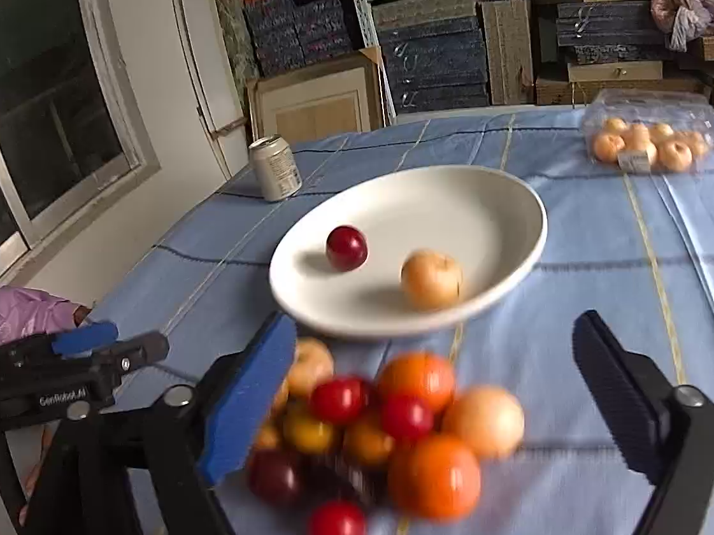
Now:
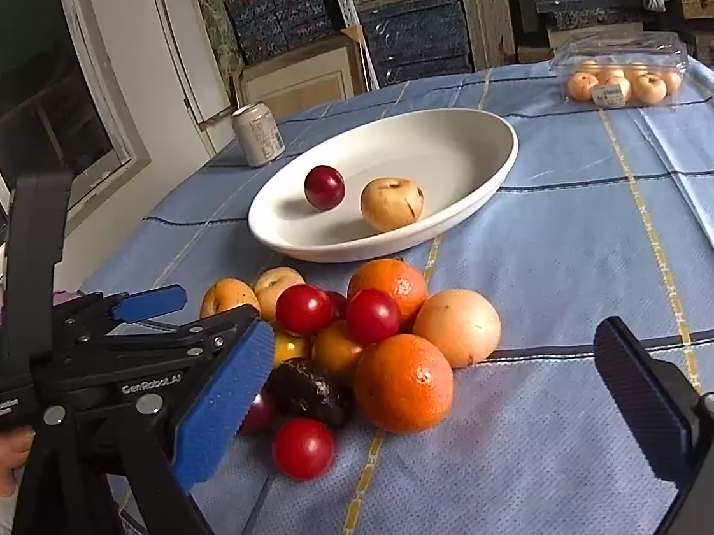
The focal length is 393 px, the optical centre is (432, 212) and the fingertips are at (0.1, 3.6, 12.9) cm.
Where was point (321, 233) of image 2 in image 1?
[345, 303]
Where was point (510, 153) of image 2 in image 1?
[540, 235]
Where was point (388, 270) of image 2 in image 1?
[421, 365]
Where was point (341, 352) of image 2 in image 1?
[374, 446]
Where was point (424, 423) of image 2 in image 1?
[451, 512]
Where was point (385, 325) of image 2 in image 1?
[420, 429]
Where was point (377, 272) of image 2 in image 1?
[410, 368]
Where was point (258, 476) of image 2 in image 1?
out of view
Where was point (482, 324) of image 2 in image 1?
[508, 423]
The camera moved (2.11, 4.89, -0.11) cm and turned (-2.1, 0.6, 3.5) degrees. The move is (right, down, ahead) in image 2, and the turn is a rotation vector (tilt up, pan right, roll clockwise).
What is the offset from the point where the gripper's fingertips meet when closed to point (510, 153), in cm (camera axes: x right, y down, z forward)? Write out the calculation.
In image 1: (540, 235)
Lens distortion: small
Without the rotation = (540, 235) rotated by (2.1, -0.6, -3.5) degrees = (536, 214)
Parallax in y = 214 - 153 = 61 px
Pixels from centre = 214 - 212 = 2 px
Depth = (focal length × move down - pixels from centre × move ahead) / parallax = (393 × 4.89 - 2 × (-0.11)) / 61 = (1921.77 - (-0.22)) / 61 = 1921.99 / 61 = 31.5 cm
Right of the camera ≈ 6.4 cm
Down from the camera ≈ -4.8 cm
Offset = (right, down, depth) - fingertips = (6.4, -4.8, 31.5) - (0.1, 3.6, 12.9) = (6.3, -8.4, 18.6) cm
Between the fingers? no
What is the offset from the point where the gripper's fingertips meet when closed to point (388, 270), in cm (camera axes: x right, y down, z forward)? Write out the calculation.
In image 1: (421, 365)
Lens distortion: too large to triangulate
Depth by eye ≈ 21.6 cm
Right of the camera = (x - centre x) × depth / focal length = (388 - 432) × 21.6 / 393 = -2.4 cm
Down from the camera = (y - centre y) × depth / focal length = (270 - 212) × 21.6 / 393 = 3.2 cm
Offset = (right, down, depth) - fingertips = (-2.4, 3.2, 21.6) - (0.1, 3.6, 12.9) = (-2.5, -0.4, 8.7) cm
Between the fingers? no
